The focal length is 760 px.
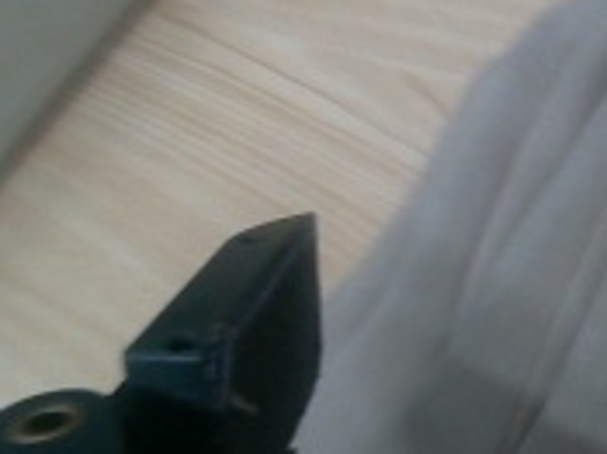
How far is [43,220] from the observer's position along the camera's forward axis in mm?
252

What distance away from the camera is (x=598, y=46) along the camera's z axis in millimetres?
160

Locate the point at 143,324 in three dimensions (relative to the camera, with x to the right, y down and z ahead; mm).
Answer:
(-40, 25, 209)

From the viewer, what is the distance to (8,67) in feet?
0.85

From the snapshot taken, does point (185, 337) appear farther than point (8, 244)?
No

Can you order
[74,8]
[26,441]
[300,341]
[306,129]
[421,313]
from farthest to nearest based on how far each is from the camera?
[74,8]
[306,129]
[421,313]
[300,341]
[26,441]

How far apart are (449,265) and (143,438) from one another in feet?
0.30

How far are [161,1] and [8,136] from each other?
0.07m

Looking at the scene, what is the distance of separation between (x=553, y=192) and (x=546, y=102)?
2.7 centimetres

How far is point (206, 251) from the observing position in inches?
8.28

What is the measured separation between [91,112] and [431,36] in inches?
4.72

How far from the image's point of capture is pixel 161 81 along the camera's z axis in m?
0.26

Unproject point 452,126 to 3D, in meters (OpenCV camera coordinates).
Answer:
(0.035, -0.024, 0.176)

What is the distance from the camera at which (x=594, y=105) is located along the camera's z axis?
15.4 cm

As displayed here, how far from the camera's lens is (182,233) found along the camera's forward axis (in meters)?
0.22

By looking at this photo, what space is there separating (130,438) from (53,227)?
0.18 metres

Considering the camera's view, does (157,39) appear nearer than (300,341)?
No

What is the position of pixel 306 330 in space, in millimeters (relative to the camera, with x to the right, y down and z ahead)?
(1, 13, 99)

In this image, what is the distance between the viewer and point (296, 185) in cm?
20.5

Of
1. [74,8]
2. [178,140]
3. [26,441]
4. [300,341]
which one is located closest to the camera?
[26,441]

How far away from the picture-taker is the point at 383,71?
0.686ft

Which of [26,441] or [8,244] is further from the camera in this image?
[8,244]
